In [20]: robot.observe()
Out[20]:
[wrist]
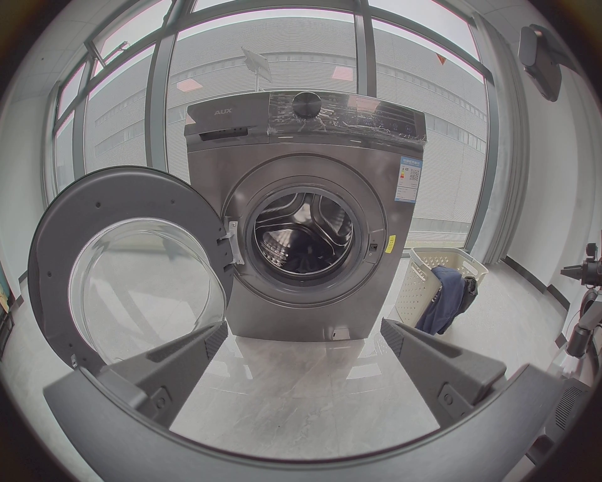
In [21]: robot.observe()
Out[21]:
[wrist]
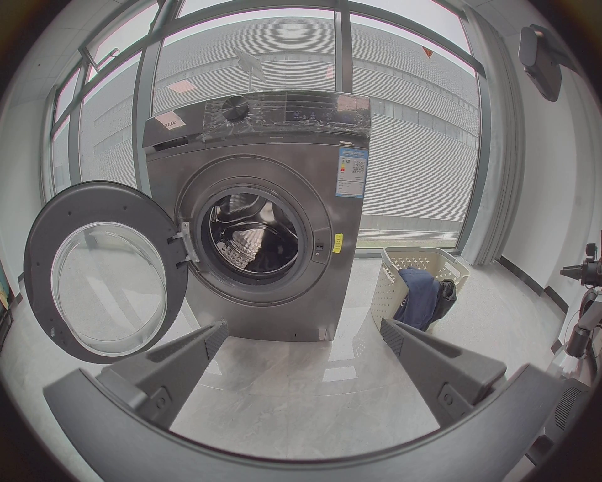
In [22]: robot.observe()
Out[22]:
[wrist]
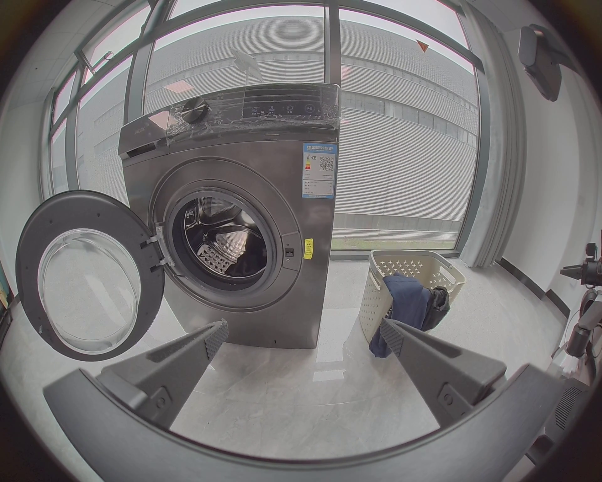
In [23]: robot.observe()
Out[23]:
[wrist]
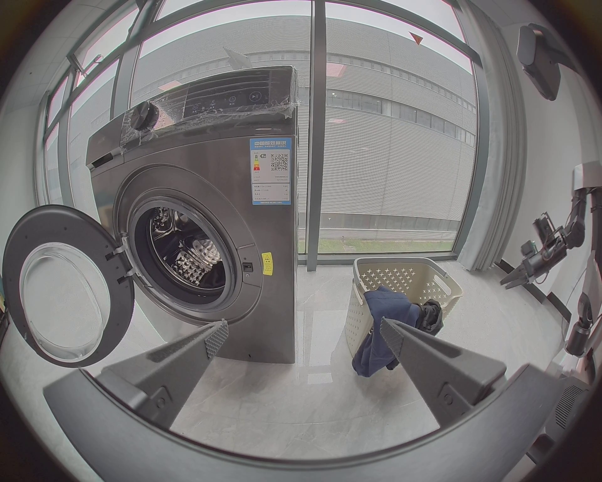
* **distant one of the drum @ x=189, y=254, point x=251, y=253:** the drum @ x=189, y=254
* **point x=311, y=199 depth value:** 896 millimetres
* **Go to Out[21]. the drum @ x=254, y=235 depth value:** 726 millimetres
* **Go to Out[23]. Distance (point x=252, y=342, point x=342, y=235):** 926 millimetres
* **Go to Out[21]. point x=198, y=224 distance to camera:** 399 millimetres
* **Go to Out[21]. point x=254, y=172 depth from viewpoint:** 348 millimetres
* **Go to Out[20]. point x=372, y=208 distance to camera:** 379 millimetres
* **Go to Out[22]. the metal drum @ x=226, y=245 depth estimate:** 706 millimetres
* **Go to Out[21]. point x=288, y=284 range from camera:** 479 millimetres
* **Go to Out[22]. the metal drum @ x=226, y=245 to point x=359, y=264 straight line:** 925 millimetres
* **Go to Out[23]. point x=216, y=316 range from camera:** 412 millimetres
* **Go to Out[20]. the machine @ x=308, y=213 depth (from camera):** 678 millimetres
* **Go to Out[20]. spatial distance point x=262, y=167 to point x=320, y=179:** 136 millimetres
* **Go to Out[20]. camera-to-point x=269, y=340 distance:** 620 millimetres
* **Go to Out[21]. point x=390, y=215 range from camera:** 1214 millimetres
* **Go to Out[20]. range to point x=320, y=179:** 356 millimetres
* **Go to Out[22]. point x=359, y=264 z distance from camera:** 1176 millimetres
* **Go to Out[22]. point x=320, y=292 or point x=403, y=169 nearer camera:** point x=320, y=292
